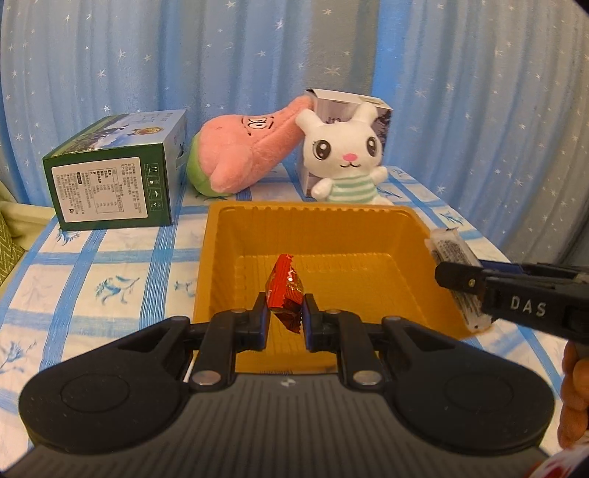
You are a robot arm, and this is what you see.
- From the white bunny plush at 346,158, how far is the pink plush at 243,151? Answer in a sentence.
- It comes to 0.156 m.
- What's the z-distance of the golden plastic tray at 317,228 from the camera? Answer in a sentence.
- I'd say 0.341 m.
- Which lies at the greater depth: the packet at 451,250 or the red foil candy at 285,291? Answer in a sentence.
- My answer is the packet.
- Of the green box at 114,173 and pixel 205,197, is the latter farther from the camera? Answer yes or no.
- yes
